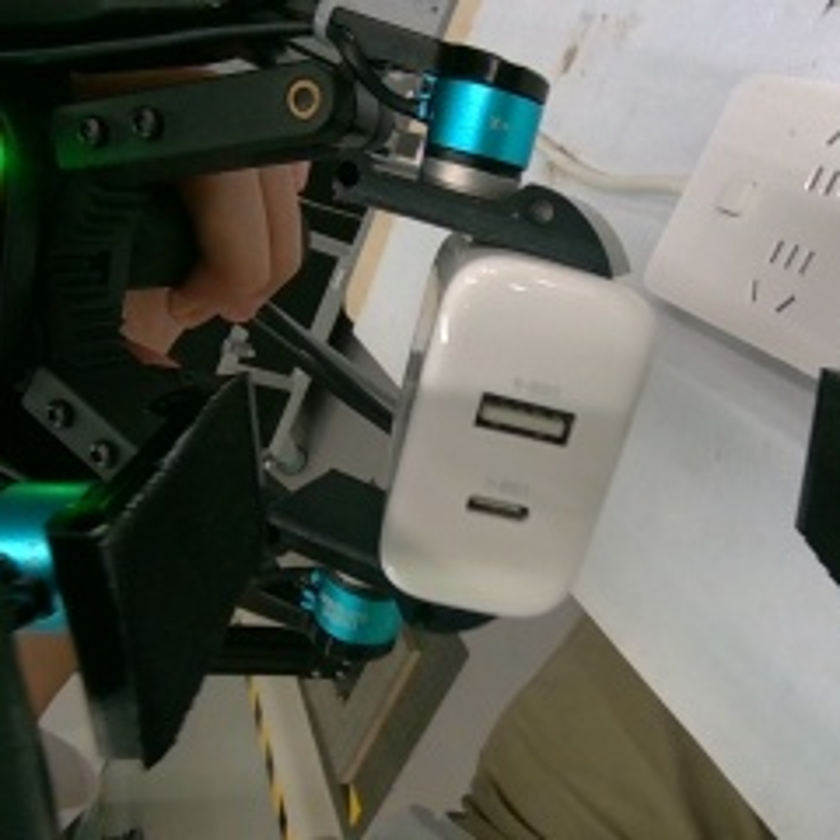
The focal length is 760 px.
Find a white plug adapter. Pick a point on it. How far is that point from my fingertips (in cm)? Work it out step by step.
Where the fingertips would meet: at (517, 477), depth ~ 11.2 cm
White plug adapter: at (526, 369), depth ~ 9.1 cm
Forward = object depth - fingertip depth = 9.1 - 11.2 = -2.1 cm
Right of the fingertips ~ 0.0 cm
Down from the fingertips ~ -1.5 cm
Total distance = sqrt(forward**2 + right**2 + down**2) = sqrt((-2.1)**2 + 0.0**2 + (-1.5)**2) = 2.6 cm
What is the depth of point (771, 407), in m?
0.28
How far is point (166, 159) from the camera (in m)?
0.12
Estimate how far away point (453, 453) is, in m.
0.10
